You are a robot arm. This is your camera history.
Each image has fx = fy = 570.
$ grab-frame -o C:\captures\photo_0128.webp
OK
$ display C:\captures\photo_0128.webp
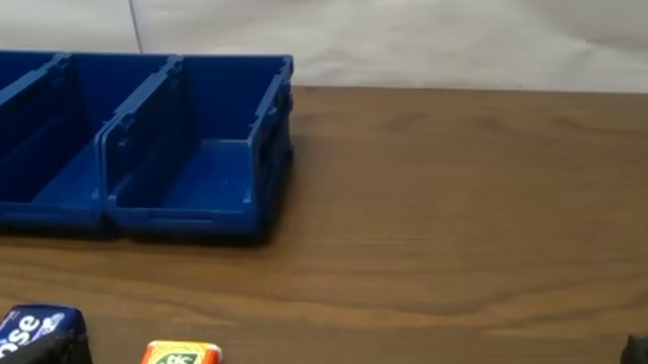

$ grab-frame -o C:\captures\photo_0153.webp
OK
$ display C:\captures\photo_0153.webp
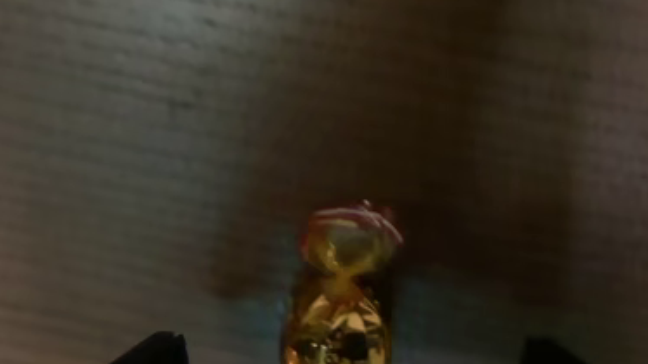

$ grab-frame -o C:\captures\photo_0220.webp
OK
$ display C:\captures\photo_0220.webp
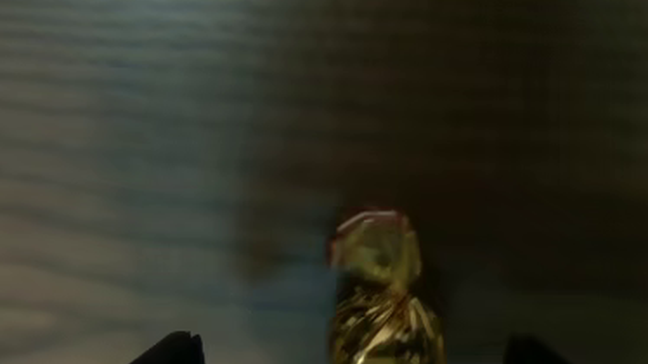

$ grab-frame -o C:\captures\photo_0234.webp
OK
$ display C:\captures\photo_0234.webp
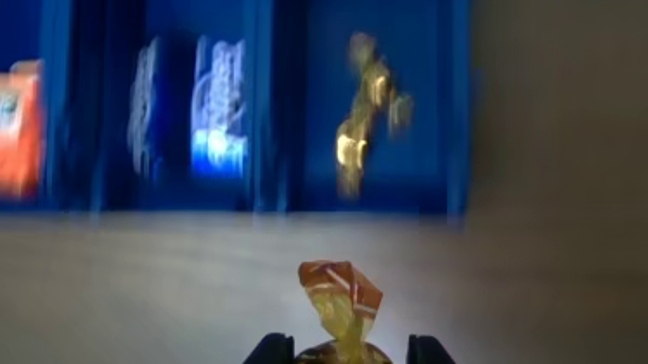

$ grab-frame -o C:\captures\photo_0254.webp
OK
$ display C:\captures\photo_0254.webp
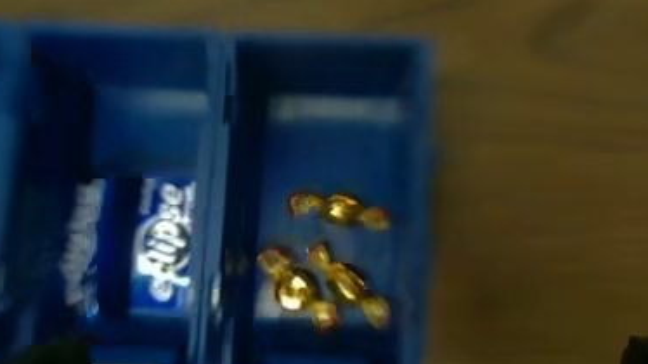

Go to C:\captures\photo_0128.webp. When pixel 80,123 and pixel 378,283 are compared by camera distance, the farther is pixel 80,123.
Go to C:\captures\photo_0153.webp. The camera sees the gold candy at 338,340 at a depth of 9.6 cm.
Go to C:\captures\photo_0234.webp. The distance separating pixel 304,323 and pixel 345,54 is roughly 16.0 cm.
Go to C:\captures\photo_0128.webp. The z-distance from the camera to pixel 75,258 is 38.5 cm.
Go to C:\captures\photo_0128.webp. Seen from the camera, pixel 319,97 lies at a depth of 56.6 cm.
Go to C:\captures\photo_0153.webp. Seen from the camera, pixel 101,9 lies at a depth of 9.4 cm.
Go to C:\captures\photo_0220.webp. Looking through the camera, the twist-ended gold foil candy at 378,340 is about 10.3 cm away.
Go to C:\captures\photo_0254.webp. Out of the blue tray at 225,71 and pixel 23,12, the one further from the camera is pixel 23,12.
